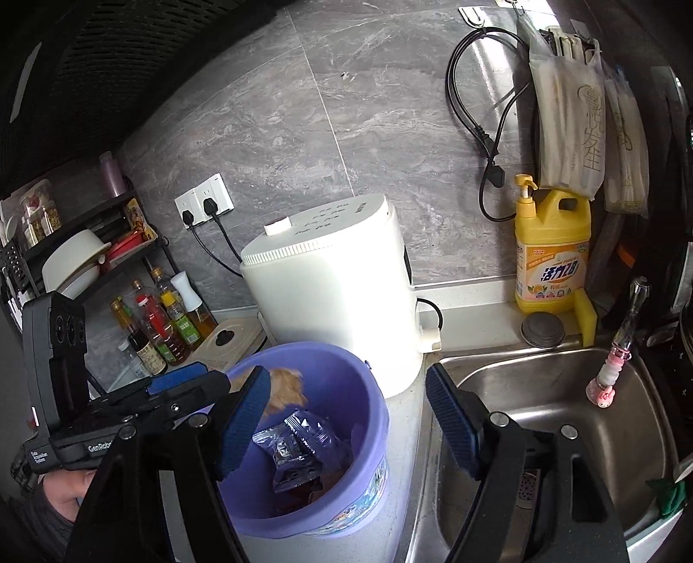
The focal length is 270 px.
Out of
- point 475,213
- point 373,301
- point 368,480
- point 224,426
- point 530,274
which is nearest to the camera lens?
point 224,426

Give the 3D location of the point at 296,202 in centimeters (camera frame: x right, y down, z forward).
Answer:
(-9.7, -18.3, 48.3)

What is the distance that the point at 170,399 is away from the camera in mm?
117

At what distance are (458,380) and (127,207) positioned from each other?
92.2 centimetres

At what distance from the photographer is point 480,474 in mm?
61

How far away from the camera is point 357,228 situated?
0.258 meters

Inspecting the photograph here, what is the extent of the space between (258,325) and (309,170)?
381mm

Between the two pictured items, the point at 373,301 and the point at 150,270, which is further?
the point at 150,270

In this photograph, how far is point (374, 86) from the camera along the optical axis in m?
0.328

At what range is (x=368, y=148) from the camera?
1.295 ft

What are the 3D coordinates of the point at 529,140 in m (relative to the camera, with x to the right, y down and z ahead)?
(0.295, -0.252, 0.298)

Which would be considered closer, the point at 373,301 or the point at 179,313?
the point at 373,301

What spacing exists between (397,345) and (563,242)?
0.309 m

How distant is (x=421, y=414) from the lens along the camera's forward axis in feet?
1.085

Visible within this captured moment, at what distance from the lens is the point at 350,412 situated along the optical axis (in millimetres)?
252

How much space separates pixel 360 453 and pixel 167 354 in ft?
2.241

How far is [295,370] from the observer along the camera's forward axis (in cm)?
27.8

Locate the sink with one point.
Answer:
(563, 416)
